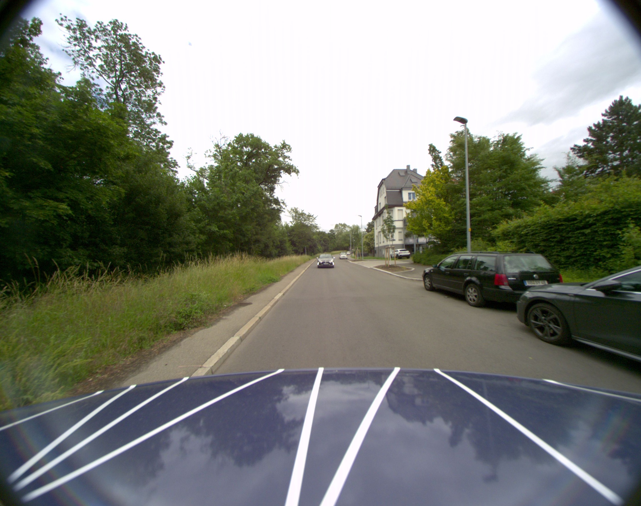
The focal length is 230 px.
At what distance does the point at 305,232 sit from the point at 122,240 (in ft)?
156

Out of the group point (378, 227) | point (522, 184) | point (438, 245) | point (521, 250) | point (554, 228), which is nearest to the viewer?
point (554, 228)

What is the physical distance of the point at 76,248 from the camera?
384 inches

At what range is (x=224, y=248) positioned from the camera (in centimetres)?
2169

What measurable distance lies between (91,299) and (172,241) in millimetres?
10179

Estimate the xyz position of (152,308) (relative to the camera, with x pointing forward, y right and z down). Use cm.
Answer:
(432, -324, 101)

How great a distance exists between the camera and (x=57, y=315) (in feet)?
12.9

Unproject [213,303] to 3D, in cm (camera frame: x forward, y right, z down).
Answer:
(602, -289, 129)

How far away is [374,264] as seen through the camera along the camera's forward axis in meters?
24.9

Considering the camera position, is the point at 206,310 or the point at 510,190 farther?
the point at 510,190

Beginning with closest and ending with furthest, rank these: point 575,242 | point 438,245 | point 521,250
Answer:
point 575,242 → point 521,250 → point 438,245

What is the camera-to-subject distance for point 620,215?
20.4ft

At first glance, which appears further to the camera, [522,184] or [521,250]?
[522,184]

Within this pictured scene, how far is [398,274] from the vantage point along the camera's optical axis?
14761 millimetres

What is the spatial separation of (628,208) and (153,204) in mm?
18255

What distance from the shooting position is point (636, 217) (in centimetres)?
599

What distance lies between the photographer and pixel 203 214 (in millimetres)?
18812

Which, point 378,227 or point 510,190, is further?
point 378,227

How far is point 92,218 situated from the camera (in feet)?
31.7

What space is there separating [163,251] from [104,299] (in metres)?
10.5

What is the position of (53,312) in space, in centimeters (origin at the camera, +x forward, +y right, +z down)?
(391, -465, 99)

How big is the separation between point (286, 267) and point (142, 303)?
45.1ft

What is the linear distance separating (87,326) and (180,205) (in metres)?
12.9
